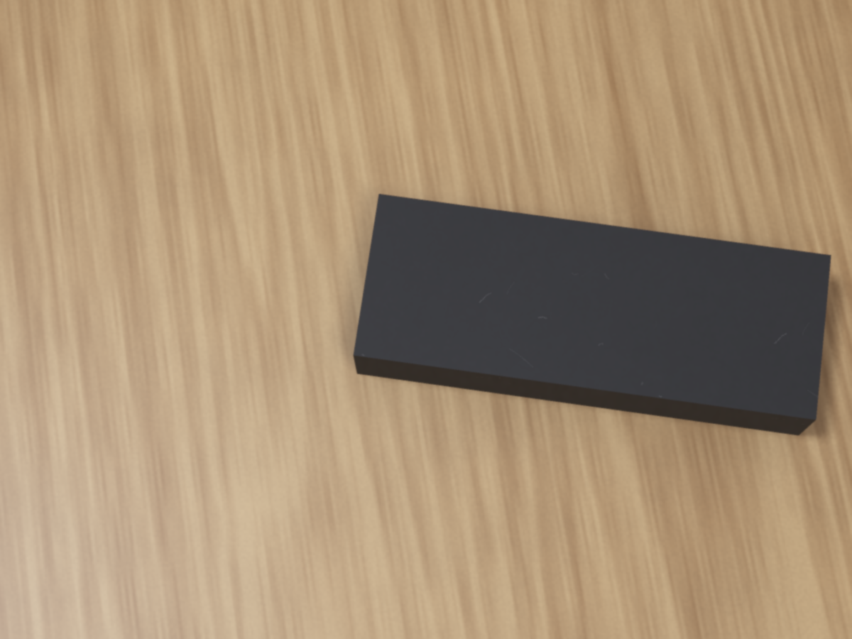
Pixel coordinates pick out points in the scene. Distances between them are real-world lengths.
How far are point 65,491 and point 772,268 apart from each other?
0.500 ft

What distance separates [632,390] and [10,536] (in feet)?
0.429

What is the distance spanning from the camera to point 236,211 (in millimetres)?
381

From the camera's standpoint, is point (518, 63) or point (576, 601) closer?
point (576, 601)

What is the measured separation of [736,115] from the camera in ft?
1.265

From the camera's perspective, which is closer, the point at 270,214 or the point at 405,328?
the point at 405,328

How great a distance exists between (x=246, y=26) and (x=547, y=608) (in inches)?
5.63

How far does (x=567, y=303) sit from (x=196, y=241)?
0.082 metres

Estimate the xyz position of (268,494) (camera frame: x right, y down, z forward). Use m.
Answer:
(-0.033, 0.036, 0.366)

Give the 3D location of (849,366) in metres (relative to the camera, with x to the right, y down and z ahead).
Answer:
(0.089, 0.010, 0.372)

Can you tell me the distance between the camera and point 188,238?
14.93 inches

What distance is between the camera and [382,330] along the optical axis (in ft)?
1.168

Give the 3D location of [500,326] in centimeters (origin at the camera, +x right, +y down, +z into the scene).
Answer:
(1.5, 0.1, 35.6)

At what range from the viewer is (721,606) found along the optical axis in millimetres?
360

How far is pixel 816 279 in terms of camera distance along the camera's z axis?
35.8 centimetres

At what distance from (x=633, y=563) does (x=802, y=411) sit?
46mm

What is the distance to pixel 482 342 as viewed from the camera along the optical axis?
1.166 feet

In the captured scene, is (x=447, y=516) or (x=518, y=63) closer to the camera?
(x=447, y=516)

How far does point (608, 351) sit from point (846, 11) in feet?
0.330

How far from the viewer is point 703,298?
357 millimetres

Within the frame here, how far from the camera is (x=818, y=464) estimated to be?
36.7 centimetres
